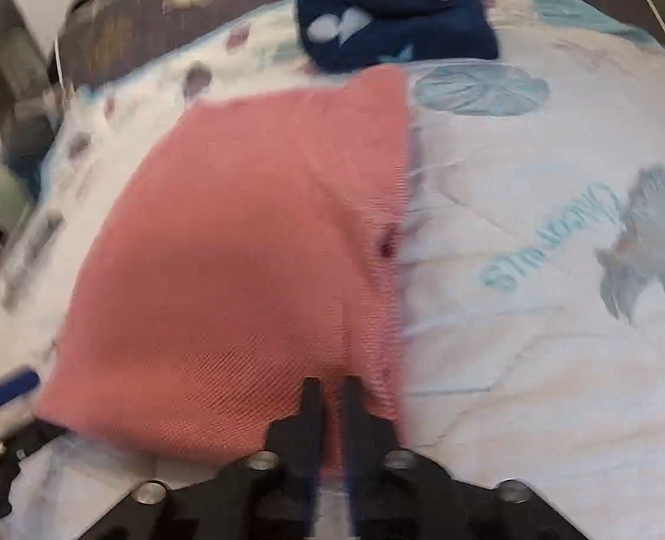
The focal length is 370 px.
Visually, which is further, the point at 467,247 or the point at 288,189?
the point at 288,189

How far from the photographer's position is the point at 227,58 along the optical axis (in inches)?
28.31

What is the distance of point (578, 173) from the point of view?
0.499ft

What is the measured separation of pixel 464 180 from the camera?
6.64 inches

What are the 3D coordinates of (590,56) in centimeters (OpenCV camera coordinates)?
(29.0, -25.0, 28.9)

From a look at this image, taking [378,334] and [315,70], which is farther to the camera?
[315,70]

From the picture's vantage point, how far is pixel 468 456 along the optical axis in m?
0.092

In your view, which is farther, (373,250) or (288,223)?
(288,223)

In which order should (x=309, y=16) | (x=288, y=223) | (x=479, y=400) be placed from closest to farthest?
1. (x=479, y=400)
2. (x=288, y=223)
3. (x=309, y=16)

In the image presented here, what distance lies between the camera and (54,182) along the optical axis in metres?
0.922

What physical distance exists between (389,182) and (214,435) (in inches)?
4.66

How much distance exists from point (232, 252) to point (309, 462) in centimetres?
9.8

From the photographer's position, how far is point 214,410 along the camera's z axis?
0.116 m

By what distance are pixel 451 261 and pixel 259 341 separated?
79mm

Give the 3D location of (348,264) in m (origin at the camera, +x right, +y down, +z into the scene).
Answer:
(0.006, -0.002, 0.131)

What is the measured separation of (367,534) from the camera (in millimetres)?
61

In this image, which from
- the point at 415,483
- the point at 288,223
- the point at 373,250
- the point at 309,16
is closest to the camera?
the point at 415,483

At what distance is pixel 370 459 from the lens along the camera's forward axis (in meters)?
0.076

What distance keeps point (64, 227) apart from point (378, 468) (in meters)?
0.472

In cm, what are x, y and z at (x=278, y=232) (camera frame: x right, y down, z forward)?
(-2.2, -1.6, 15.0)

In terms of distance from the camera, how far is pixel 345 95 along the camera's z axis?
22.1 cm

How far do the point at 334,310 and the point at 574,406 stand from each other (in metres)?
0.085

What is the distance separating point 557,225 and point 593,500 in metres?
0.108
